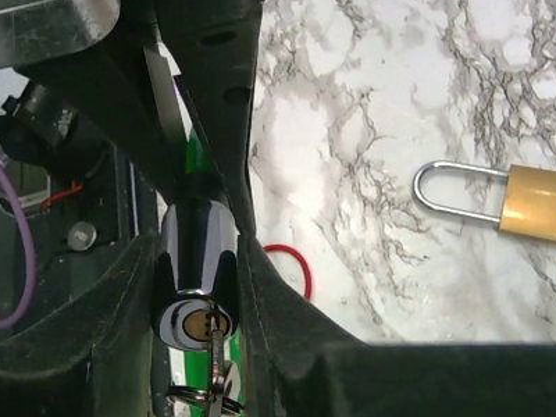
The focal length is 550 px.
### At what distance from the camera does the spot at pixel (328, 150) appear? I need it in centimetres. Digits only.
50.2

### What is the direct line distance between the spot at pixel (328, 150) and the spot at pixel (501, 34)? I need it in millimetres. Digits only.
193

